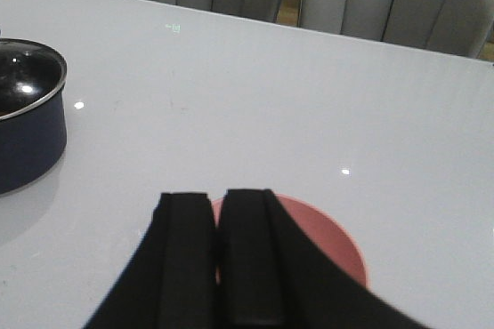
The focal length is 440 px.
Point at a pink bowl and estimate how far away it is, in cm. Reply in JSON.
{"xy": [319, 226], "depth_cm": 35.8}
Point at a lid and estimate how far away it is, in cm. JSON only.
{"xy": [24, 73], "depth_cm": 45.5}
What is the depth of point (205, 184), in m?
0.464
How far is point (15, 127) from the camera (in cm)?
39.8
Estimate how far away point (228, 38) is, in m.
0.820
